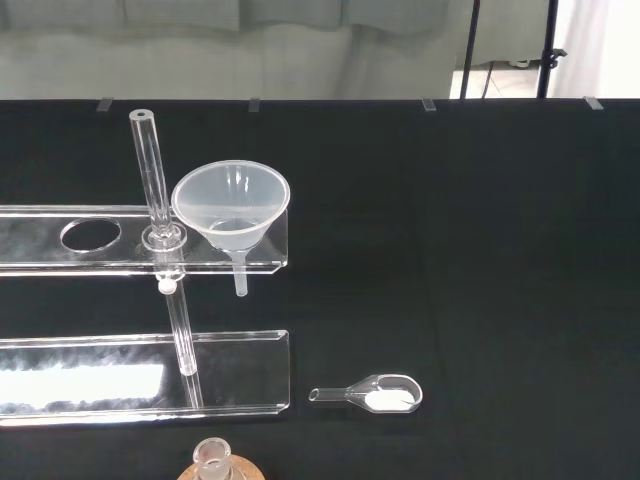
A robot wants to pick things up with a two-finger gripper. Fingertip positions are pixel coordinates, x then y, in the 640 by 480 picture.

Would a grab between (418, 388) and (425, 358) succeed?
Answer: No

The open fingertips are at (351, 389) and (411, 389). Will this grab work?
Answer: No

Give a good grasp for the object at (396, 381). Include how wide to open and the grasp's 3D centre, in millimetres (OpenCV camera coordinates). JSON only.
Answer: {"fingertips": [[385, 405], [390, 373]], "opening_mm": 38, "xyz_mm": [63, 144, 593]}

